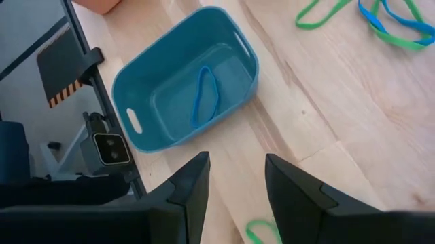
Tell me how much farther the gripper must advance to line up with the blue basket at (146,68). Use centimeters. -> Approximately 16.7 centimeters.
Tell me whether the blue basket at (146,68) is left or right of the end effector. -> Left.
